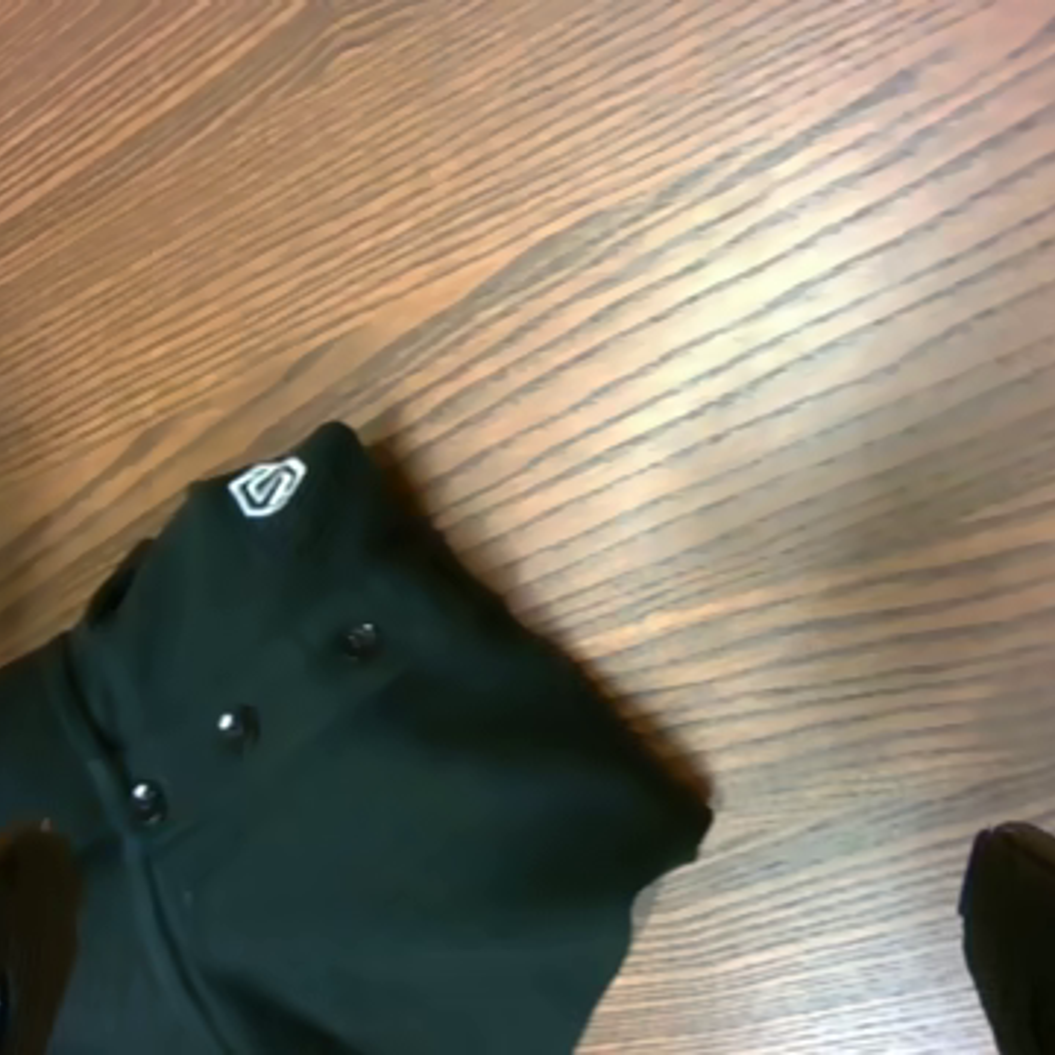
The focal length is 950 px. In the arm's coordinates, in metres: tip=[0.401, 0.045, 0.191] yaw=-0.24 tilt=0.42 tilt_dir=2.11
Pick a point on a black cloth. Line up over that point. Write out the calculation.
Black cloth: at (367, 810)
Spot straight below the gripper: (721, 555)
Error right in the picture ≈ -0.088 m
Error up in the picture ≈ -0.069 m
Picture right, in the arm's axes = (cos(yaw), sin(yaw)) = (cos(-0.24), sin(-0.24)) = (0.971, -0.238)
Picture up, in the arm's axes = (-sin(yaw), cos(yaw)) = (0.238, 0.971)
Move = error right × picture right + error up × picture up = -0.088 × (0.971, -0.238) + (-0.069) × (0.238, 0.971) = (-0.102, -0.046) m
Goal = tip + move = (0.401, 0.045) + (-0.102, -0.046) = (0.299, -0.001) m
Distance to move = √((-0.102)² + (-0.046)²) = 0.112 m
Lined up before the move (within 0.02 m)? 0.112 ≥ 0.02, so no
